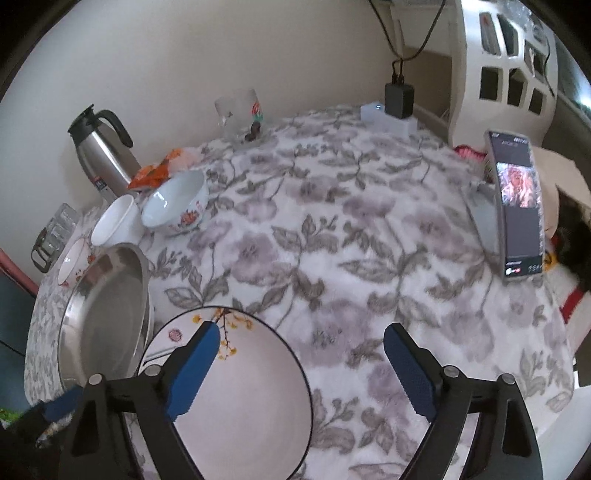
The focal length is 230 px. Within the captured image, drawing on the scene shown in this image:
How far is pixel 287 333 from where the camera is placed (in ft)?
0.653

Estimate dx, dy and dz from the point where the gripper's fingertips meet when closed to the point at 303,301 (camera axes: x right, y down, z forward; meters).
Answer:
(0.003, 0.003, 0.083)

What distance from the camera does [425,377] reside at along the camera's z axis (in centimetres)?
6.3

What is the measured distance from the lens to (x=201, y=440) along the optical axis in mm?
150

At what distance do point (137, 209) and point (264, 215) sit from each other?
0.772 feet

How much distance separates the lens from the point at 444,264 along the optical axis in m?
0.200

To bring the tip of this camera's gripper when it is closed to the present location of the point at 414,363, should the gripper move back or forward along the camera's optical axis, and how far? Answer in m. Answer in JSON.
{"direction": "back", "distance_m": 0.057}

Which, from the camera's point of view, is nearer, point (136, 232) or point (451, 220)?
point (451, 220)

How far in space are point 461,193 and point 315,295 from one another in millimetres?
243

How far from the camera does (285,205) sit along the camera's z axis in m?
0.289

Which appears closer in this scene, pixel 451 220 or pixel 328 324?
pixel 328 324

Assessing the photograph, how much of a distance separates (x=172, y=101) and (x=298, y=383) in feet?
2.089

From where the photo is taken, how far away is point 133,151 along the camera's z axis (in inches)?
18.35

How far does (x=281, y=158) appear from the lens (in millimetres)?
354

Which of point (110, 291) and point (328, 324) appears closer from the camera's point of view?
point (328, 324)

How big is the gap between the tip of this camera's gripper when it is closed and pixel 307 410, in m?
0.073

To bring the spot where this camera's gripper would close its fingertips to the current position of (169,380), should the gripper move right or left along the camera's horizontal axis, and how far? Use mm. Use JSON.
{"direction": "left", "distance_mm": 47}

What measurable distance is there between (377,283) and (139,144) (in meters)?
0.676

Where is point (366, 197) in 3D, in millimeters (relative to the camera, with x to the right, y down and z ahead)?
(83, -78, 268)

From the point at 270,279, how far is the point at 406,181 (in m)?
0.222

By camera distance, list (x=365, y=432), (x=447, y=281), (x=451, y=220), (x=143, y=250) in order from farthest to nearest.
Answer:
(x=143, y=250) → (x=451, y=220) → (x=447, y=281) → (x=365, y=432)

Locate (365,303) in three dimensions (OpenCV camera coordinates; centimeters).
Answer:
(6.0, 4.0, 19.8)

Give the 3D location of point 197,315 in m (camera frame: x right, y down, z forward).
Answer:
(-0.099, 0.053, 0.200)

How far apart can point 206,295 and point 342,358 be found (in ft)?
0.527

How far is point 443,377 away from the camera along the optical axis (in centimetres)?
6.0

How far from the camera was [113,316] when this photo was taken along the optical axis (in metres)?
0.220

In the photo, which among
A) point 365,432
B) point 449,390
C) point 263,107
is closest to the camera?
point 449,390
